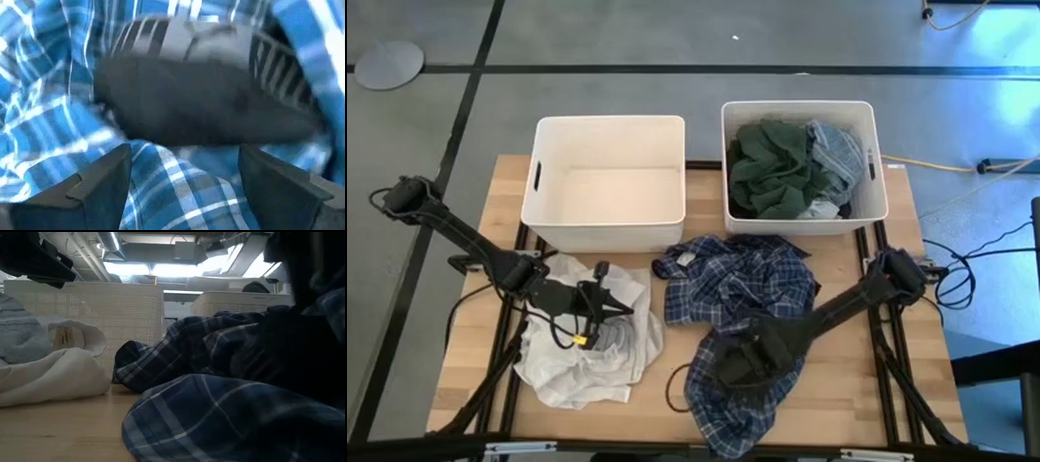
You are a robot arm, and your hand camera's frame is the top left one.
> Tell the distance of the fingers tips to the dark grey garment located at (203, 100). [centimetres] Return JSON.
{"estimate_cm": 2.9}
